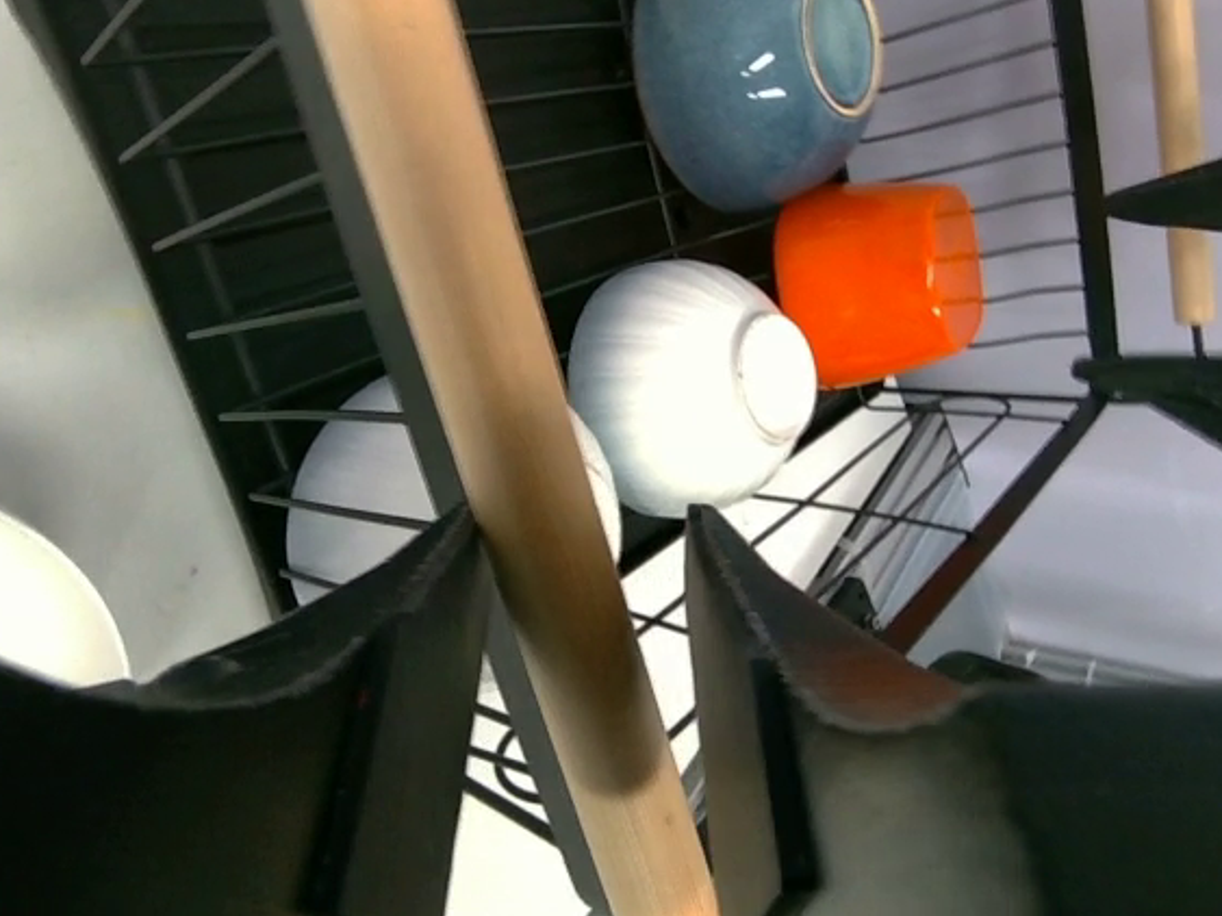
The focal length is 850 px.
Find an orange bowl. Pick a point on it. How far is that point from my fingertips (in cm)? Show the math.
Where the fingertips would meet: pixel (590, 519), depth ~ 14.9 cm
Orange bowl: pixel (880, 283), depth ~ 41.6 cm
Forward = object depth - fingertip depth = 41.6 - 14.9 = 26.7 cm
Right of the fingertips ~ 13.1 cm
Down from the fingertips ~ -8.4 cm
Distance = sqrt(forward**2 + right**2 + down**2) = sqrt(26.7**2 + 13.1**2 + (-8.4)**2) = 30.9 cm
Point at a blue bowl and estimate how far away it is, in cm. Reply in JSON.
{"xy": [754, 22], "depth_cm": 36.1}
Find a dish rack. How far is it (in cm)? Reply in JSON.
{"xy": [129, 55], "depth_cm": 26.2}
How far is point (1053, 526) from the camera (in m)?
0.73
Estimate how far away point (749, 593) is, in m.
0.10
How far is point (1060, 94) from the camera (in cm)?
46.0
